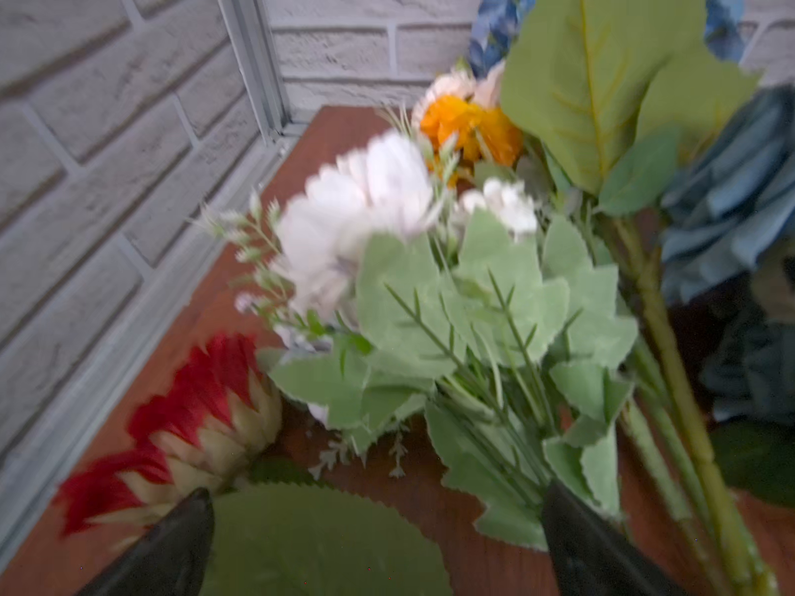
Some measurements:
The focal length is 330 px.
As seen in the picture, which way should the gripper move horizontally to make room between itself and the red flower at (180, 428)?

right

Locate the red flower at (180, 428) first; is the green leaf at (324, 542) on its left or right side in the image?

right

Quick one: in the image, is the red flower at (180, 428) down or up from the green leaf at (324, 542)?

up

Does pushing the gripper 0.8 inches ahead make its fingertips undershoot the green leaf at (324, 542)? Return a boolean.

false

